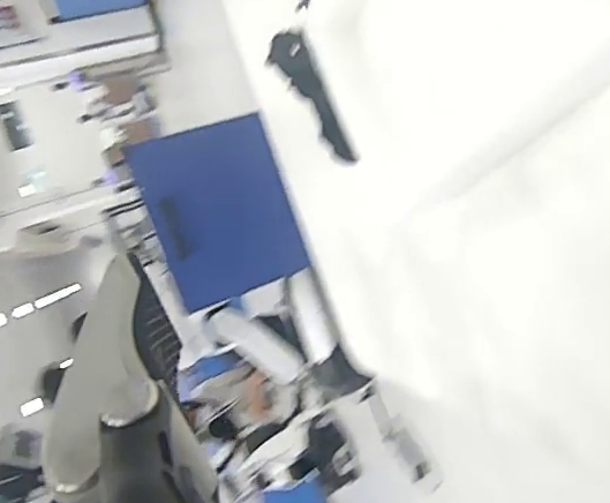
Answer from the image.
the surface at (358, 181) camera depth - 19.8 inches
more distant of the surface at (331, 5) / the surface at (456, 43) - the surface at (331, 5)
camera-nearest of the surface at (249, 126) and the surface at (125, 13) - the surface at (249, 126)
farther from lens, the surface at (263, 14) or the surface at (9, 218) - the surface at (9, 218)
